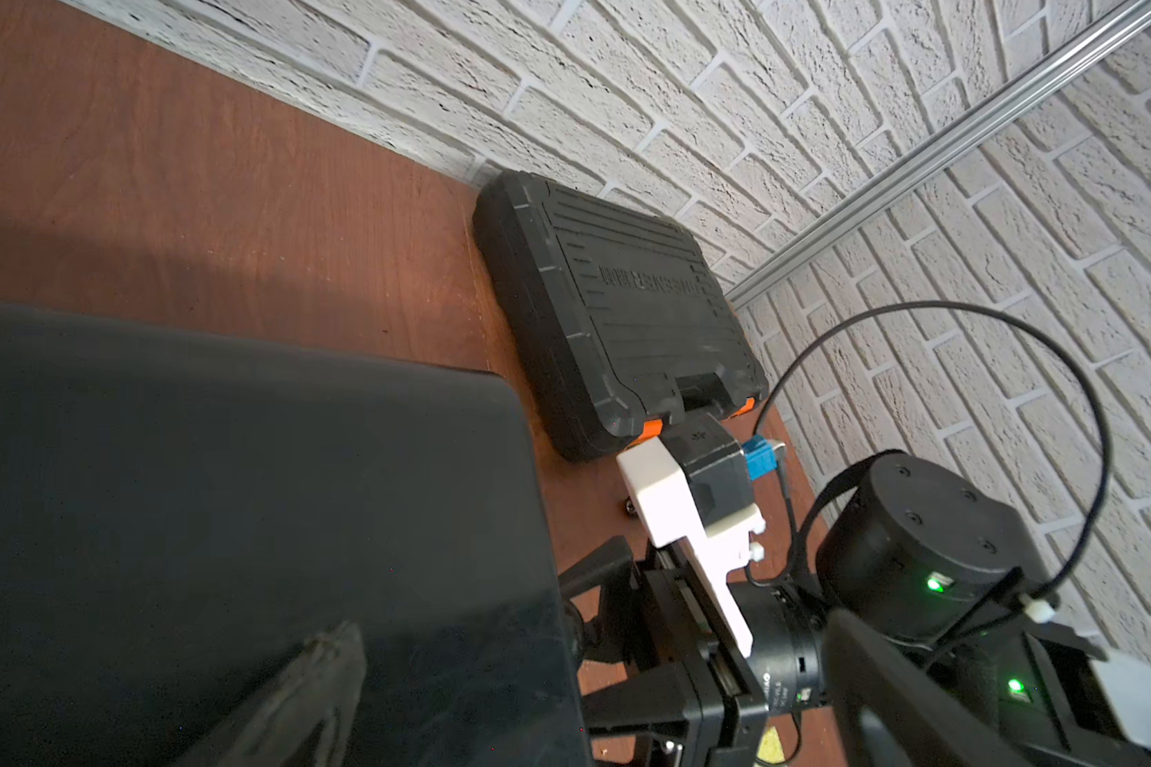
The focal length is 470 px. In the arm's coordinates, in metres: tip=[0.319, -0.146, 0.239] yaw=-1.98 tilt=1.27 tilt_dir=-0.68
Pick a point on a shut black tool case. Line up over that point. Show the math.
Shut black tool case: pixel (619, 310)
Going straight down, the gripper lands at: (477, 667)
Error right in the image ≈ 0.152 m
Error up in the image ≈ 0.308 m
Image right, in the arm's axes = (cos(yaw), sin(yaw)) = (cos(-1.98), sin(-1.98)) = (-0.398, -0.917)
Image up, in the arm's axes = (-sin(yaw), cos(yaw)) = (0.917, -0.398)
Move = error right * image right + error up * image up = 0.152 * (-0.398, -0.917) + 0.308 * (0.917, -0.398) = (0.222, -0.262) m
Goal = tip + move = (0.319, -0.146) + (0.222, -0.262) = (0.541, -0.408) m
Distance to move = sqrt(0.222^2 + (-0.262)^2) = 0.343 m
Lined up to begin with (within 0.02 m)? 0.343 >= 0.02, so no
